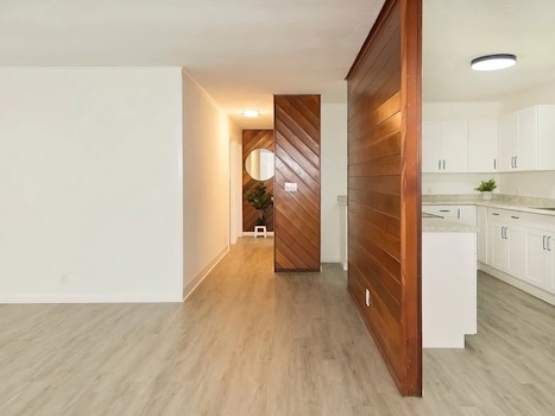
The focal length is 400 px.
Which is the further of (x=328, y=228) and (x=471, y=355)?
(x=328, y=228)

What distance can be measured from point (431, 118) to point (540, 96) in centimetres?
153

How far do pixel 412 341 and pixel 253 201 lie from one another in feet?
22.7

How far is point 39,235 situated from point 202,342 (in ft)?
8.02

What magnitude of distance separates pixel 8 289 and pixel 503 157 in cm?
653

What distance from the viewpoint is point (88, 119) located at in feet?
14.6

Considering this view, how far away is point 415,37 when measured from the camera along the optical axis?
92.2 inches

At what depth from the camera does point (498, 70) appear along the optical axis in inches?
170

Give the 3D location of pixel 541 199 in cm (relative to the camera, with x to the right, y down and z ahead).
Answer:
(348, -12, 504)

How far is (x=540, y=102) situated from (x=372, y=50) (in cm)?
326

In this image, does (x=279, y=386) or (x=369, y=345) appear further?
(x=369, y=345)

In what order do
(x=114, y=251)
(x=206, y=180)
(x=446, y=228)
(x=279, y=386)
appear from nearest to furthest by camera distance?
(x=279, y=386), (x=446, y=228), (x=114, y=251), (x=206, y=180)

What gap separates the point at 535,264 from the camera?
14.1ft

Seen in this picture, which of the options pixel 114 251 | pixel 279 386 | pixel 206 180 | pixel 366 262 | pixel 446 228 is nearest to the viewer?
pixel 279 386

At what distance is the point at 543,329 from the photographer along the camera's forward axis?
3.44 metres

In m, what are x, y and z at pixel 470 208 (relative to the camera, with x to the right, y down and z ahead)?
(2.88, 0.01, 5.77)

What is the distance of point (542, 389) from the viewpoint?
245 cm

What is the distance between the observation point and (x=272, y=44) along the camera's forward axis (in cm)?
351

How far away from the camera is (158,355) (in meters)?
3.10

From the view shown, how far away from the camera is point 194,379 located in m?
2.71

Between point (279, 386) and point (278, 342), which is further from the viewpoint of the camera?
point (278, 342)

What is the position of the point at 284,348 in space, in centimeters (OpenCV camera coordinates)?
(6, 110, 315)

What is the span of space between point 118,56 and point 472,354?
13.6 feet
